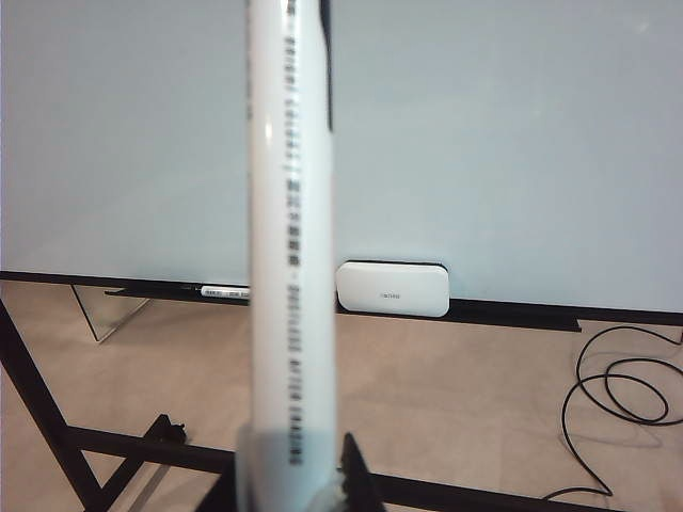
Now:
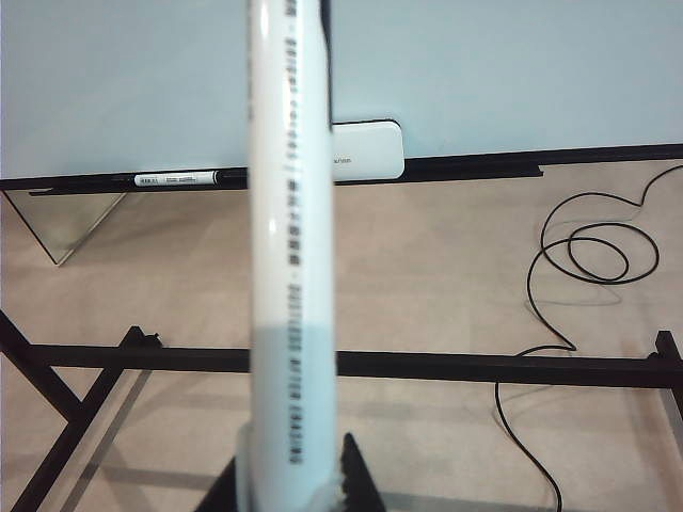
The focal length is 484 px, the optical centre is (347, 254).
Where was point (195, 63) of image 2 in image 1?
hidden
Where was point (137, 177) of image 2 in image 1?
[203, 288]
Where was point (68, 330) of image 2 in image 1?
[98, 409]
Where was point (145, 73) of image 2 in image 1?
[228, 204]
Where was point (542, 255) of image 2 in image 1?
[578, 387]
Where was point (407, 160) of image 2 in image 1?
[451, 300]
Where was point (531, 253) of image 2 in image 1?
[567, 384]
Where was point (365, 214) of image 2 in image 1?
[399, 323]
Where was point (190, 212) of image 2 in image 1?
hidden
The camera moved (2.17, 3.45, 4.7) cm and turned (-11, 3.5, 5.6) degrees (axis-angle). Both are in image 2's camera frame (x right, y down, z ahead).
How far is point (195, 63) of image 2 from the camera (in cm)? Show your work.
Same point in image 1: hidden, so can't triangulate
Estimated depth ≈ 49.3 cm
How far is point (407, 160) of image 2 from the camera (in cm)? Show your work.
Same point in image 1: (451, 300)
Lens distortion: small
Corrected for the turn = (451, 300) rotated by (11, -3.5, -5.6) degrees = (420, 198)
Shift in y = 198 - 160 = 38 px
Pixels from centre = 198 - 254 = -56 px
Depth = (focal length · move down - pixels from centre · move ahead) / shift = (484 · 3.45 - (-56) · 4.7) / 38 = (1669.8 - (-263.2)) / 38 = 1933 / 38 = 50.9 cm
